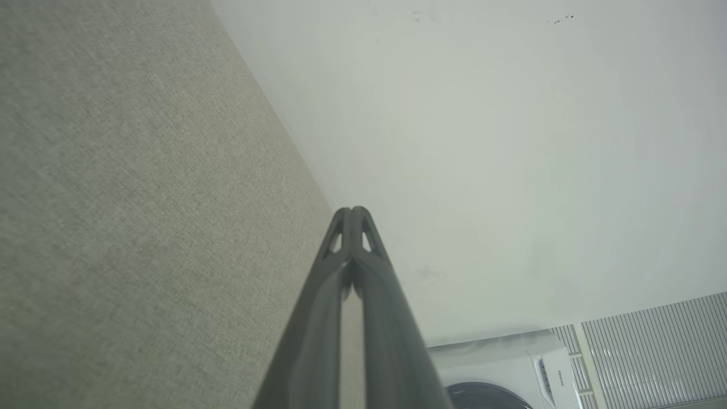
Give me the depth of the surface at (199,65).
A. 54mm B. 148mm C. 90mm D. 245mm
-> D. 245mm
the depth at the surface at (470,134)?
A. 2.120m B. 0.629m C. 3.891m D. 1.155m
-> B. 0.629m
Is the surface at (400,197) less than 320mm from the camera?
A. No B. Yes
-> A. No
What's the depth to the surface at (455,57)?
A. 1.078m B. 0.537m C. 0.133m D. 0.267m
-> B. 0.537m
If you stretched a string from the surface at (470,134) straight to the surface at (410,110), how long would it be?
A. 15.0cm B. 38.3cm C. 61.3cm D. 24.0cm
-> A. 15.0cm
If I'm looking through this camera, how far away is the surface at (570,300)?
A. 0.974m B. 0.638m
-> A. 0.974m
